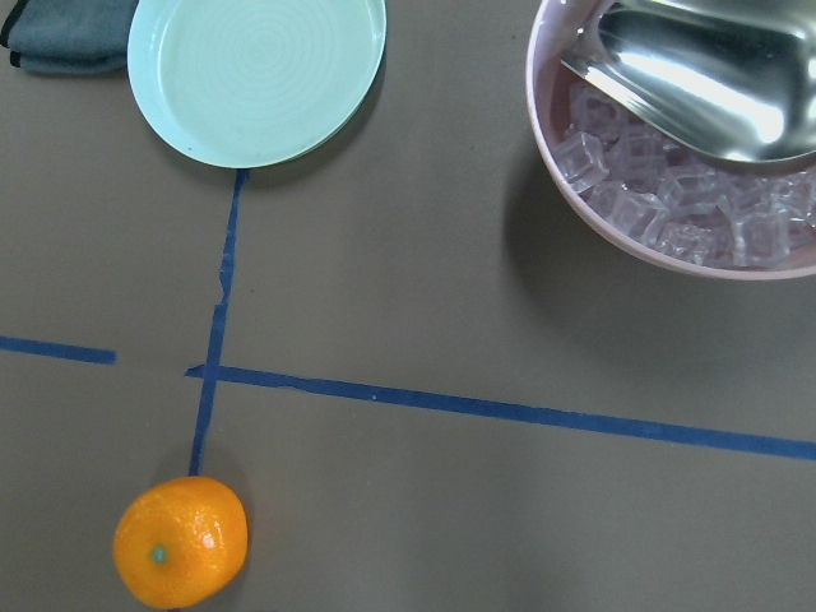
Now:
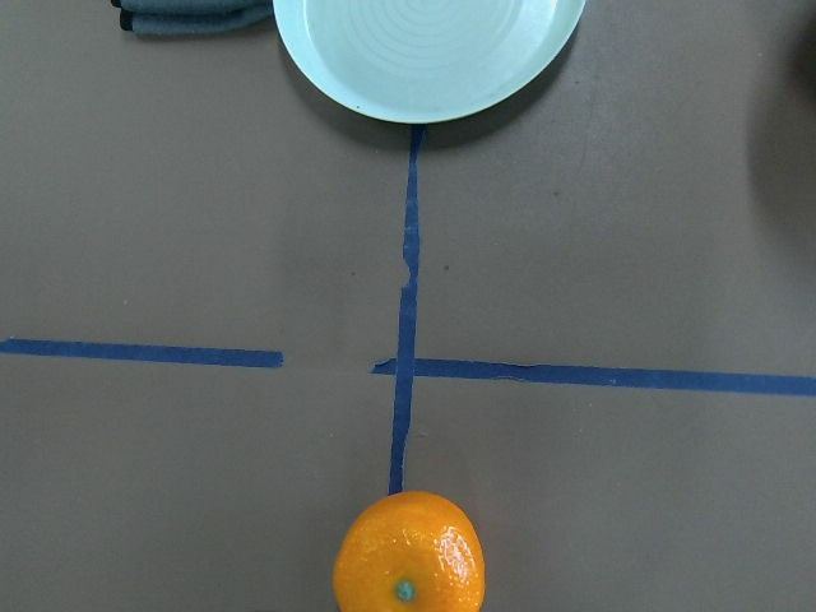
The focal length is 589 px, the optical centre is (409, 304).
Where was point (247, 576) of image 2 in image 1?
[72, 536]
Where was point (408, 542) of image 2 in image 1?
[165, 516]
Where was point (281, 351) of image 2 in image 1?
[114, 350]
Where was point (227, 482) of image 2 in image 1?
[63, 457]
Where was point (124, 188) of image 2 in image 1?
[4, 203]
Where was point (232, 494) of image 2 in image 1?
[66, 467]
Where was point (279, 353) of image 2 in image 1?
[113, 353]
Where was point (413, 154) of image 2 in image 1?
[236, 193]
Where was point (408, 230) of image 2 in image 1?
[225, 256]
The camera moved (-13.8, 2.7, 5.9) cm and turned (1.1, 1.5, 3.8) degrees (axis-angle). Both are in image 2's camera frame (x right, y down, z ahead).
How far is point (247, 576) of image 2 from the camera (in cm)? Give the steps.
Match in image 1: (72, 536)
Lens distortion: small
Without the rotation = (72, 536) rotated by (-1.1, -1.5, -3.8) degrees = (65, 576)
Disparity in x = 65 - 247 = -182 px
Pixels from centre = 65 - 409 = -344 px
Depth = (focal length * move right - pixels from centre * move ahead) / disparity = (589 * (-13.8) - (-344) * 5.9) / (-182) = (-8128.2 - (-2029.6)) / (-182) = -6098.6 / (-182) = 33.5 cm
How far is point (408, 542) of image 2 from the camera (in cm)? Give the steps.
Match in image 1: (165, 516)
Lens distortion: small
Without the rotation = (165, 516) rotated by (-1.1, -1.5, -3.8) degrees = (160, 548)
Disparity in x = 160 - 408 = -248 px
Pixels from centre = 160 - 409 = -249 px
Depth = (focal length * move right - pixels from centre * move ahead) / disparity = (589 * (-13.8) - (-249) * 5.9) / (-248) = (-8128.2 - (-1469.1)) / (-248) = -6659.1 / (-248) = 26.9 cm
